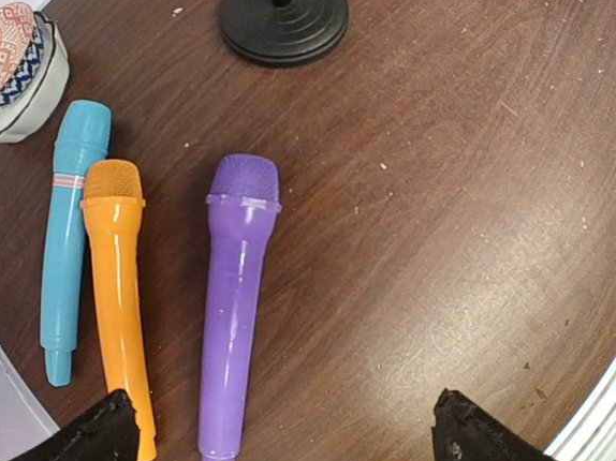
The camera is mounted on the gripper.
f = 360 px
To move the purple microphone near (243,199) onto the spot where the short black stand near (283,15) is, which way and how far in camera left/right, up/down and forward/back? A rough figure will do.
=> 2 cm right; 16 cm up; 4 cm forward
Relative to the blue toy microphone near (83,140), is the gripper on the left side? Answer yes or no.
=> No
In the camera frame, which vertical direction should the end effector take to avoid the blue toy microphone near (83,140): down or up?
=> Down
Would the fingertips stop short of being level with the blue toy microphone near (83,140) if the gripper moved 9 cm the way it points? Answer yes or no.
=> Yes
